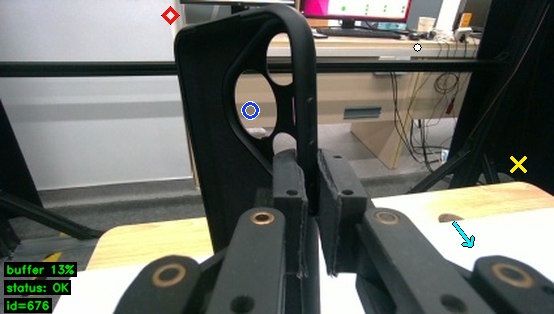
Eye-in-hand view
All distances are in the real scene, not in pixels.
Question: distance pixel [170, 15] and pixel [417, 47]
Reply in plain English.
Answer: Best guess: 114 cm.

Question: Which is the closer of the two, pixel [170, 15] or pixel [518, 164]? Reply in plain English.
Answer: Pixel [170, 15] is nearer.

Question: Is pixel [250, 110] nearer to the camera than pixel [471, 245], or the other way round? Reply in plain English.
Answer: The nearer one is pixel [471, 245].

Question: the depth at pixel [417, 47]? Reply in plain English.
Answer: About 139 cm from the camera.

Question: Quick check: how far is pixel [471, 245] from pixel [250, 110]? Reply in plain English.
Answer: About 114 cm, straight-line.

